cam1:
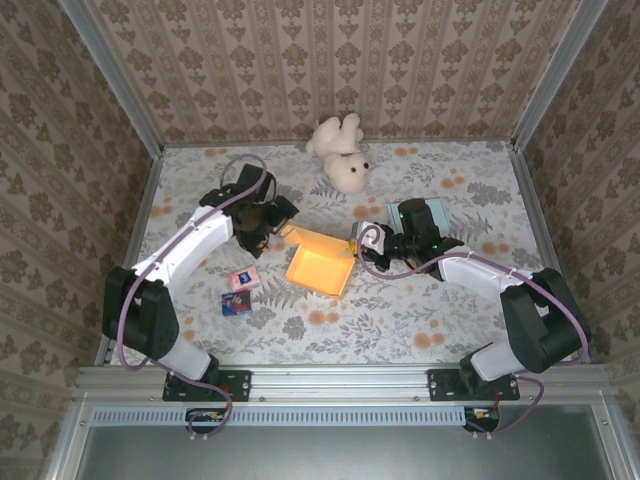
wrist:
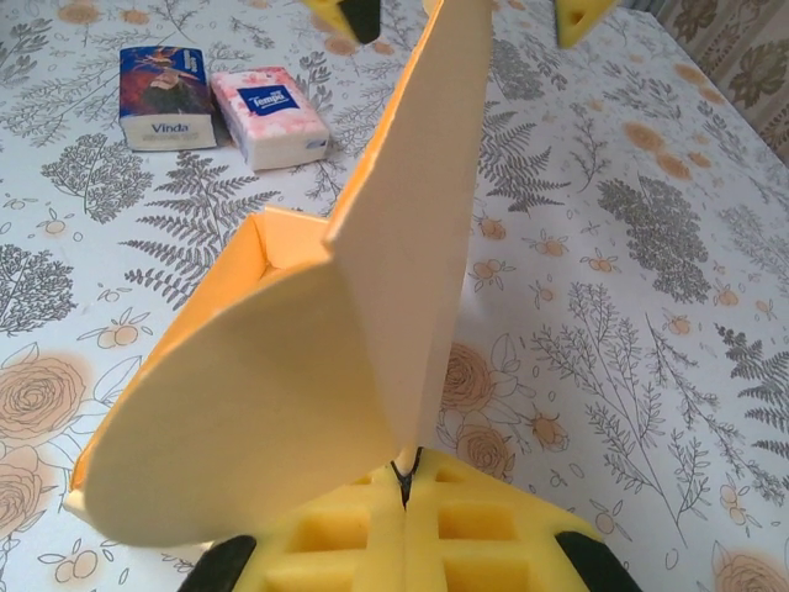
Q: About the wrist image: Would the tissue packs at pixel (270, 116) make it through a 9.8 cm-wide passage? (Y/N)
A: Y
